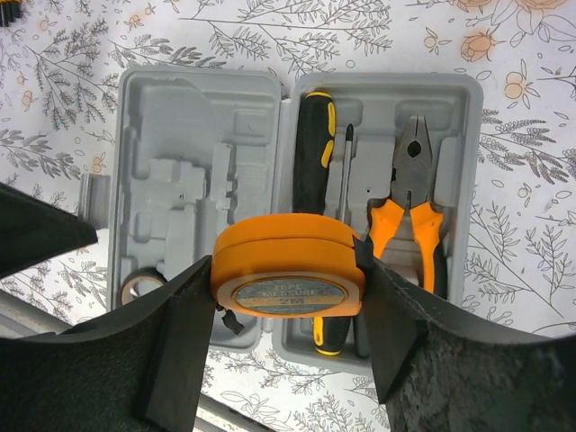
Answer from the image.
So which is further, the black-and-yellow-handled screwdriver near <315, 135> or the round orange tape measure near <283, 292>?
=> the black-and-yellow-handled screwdriver
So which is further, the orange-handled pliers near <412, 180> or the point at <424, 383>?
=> the orange-handled pliers near <412, 180>
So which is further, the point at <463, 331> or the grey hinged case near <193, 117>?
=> the grey hinged case near <193, 117>
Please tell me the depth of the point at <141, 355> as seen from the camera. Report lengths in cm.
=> approx. 7.3 cm
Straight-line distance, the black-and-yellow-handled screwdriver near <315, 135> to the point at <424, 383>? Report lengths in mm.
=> approx. 181 mm
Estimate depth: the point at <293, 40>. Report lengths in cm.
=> approx. 26.2 cm
